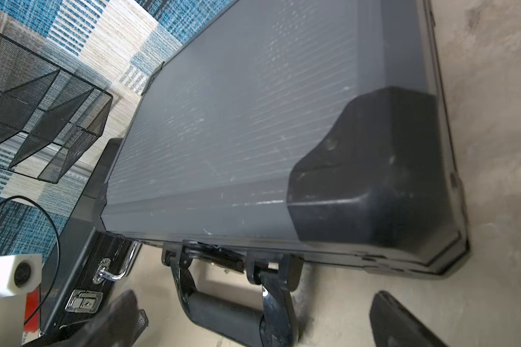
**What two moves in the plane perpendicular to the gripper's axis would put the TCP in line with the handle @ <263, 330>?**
right 0.004 metres, down 0.081 metres

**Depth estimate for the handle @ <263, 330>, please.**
0.169 metres

